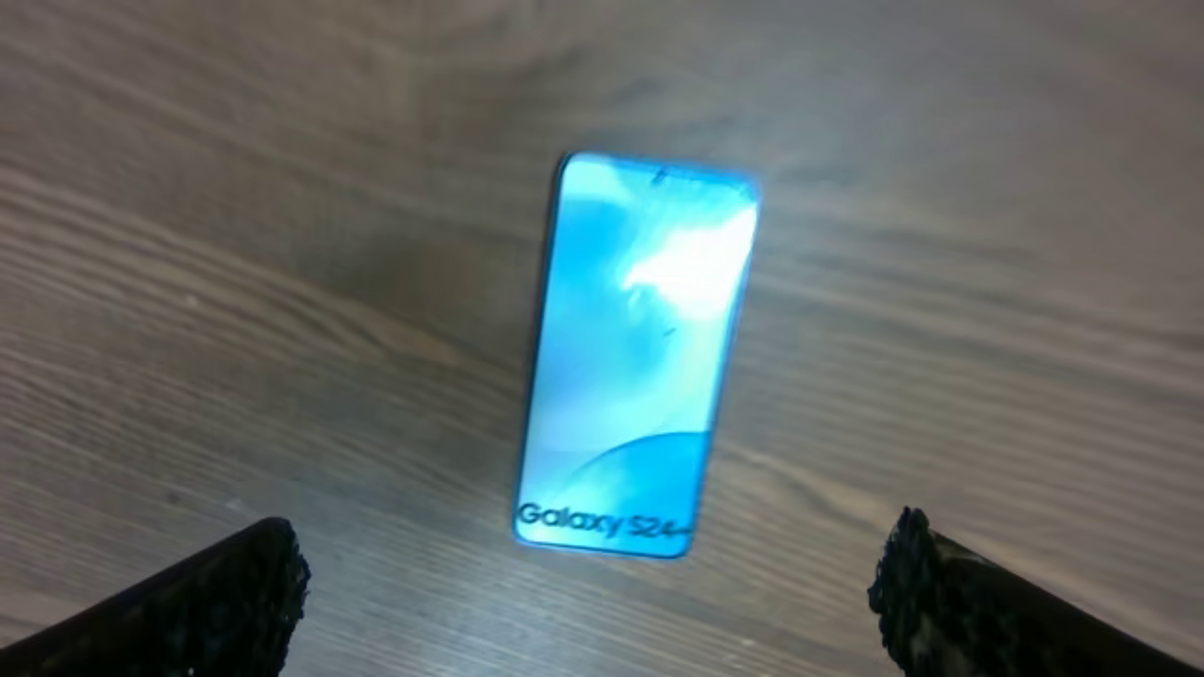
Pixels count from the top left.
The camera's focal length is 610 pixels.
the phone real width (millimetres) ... 74
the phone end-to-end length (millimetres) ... 158
